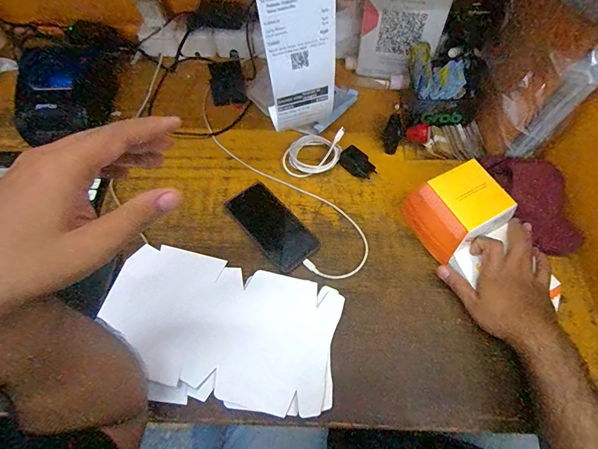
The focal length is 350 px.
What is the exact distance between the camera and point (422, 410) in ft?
1.442

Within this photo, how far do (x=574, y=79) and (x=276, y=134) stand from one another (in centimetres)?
44.9

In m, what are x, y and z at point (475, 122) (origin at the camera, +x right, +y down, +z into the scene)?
(0.302, -0.174, 0.606)

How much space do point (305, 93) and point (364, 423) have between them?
0.418 m

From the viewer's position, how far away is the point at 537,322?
1.347 ft

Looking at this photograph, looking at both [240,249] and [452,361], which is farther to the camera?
[240,249]

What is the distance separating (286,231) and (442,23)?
455 millimetres

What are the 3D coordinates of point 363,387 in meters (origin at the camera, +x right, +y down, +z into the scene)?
(0.083, 0.211, 0.458)

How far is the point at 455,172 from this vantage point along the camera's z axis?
1.658 feet

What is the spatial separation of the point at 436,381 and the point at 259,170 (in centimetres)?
42.1

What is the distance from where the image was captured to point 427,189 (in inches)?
19.70

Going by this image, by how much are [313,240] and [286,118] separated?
0.190 m

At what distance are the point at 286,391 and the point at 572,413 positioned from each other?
0.305 meters

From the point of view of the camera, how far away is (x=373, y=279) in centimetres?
52.6

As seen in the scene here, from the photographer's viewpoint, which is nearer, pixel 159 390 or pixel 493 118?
pixel 159 390

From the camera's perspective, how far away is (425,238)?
1.727 feet

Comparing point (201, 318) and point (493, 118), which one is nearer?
point (201, 318)

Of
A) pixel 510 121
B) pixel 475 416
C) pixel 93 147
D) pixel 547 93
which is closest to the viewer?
pixel 93 147

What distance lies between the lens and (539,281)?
48.2 cm

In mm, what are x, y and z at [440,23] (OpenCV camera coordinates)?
(247, -351, 619)

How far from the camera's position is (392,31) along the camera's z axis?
654 mm

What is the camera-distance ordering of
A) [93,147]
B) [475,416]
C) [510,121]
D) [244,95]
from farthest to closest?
[244,95] → [510,121] → [475,416] → [93,147]

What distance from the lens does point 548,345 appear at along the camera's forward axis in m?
0.389
